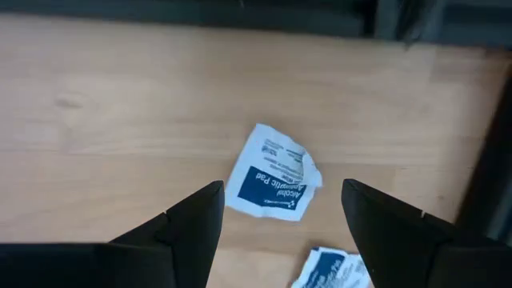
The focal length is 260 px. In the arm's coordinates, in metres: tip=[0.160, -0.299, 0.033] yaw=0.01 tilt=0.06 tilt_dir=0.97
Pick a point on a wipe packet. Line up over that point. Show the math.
Wipe packet: at (272, 183)
Where the gripper would land: (275, 165)
Error right in the picture ≈ -0.002 m
Error up in the picture ≈ -0.011 m
Picture right, in the arm's axes = (cos(yaw), sin(yaw)) = (cos(0.01), sin(0.01)) = (1.000, 0.010)
Picture up, in the arm's axes = (-sin(yaw), cos(yaw)) = (-0.010, 1.000)
Move = error right × picture right + error up × picture up = -0.002 × (1.000, 0.010) + (-0.011) × (-0.010, 1.000) = (-0.002, -0.011) m
Goal = tip + move = (0.160, -0.299) + (-0.002, -0.011) = (0.158, -0.310) m
Length of the move = √((-0.002)² + (-0.011)²) = 0.011 m
Lined up already (within 0.02 m)? 0.011 < 0.02, so yes
